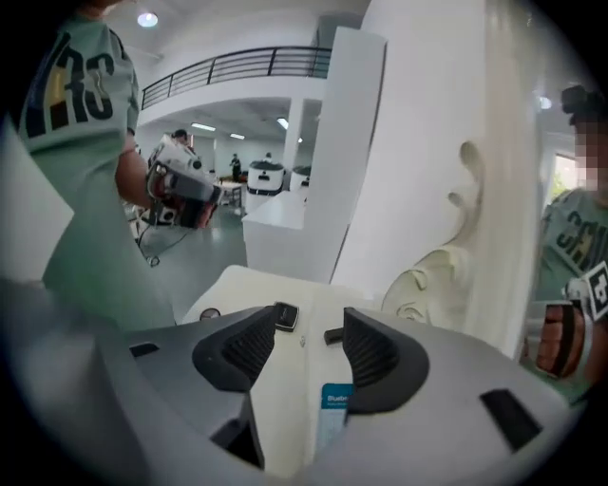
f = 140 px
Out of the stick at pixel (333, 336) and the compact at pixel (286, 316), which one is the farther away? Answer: compact
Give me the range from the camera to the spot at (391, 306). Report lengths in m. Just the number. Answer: 0.21
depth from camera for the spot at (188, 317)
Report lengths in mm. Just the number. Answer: 269
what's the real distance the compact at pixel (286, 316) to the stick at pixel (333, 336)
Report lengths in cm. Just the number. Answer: 14
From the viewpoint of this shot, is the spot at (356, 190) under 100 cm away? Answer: Yes.
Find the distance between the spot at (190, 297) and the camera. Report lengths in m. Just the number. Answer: 1.17
